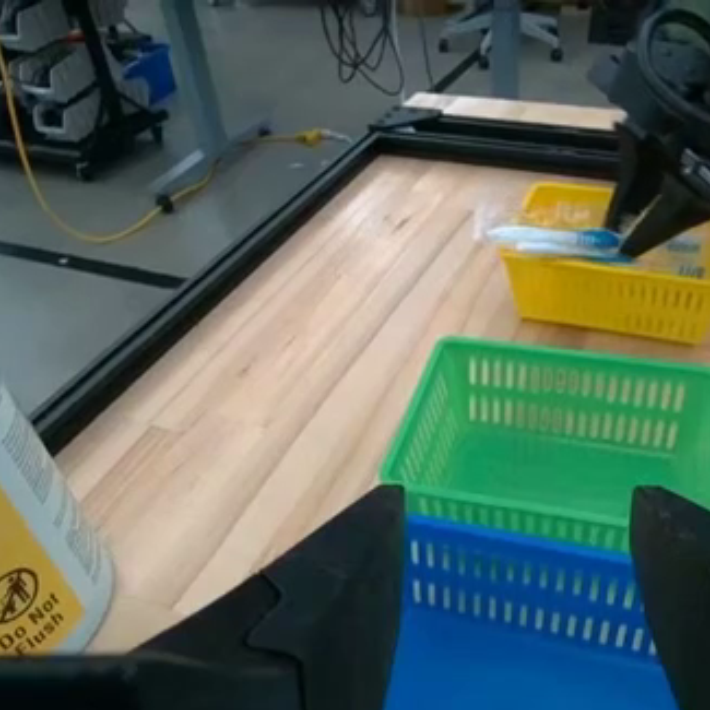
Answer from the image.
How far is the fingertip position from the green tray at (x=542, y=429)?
about 29.9 centimeters
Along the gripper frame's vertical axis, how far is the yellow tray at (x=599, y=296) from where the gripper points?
down: 3.8 centimeters
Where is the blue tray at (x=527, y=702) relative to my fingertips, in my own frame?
right: 1.8 centimeters; down: 16.2 centimeters; forward: 13.5 centimeters
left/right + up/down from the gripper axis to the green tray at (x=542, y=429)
right: 3.7 centimeters; down: 9.9 centimeters
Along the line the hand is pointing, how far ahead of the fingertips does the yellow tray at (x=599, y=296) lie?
about 35.9 centimeters
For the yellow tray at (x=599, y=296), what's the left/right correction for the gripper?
right: 8.0 centimeters
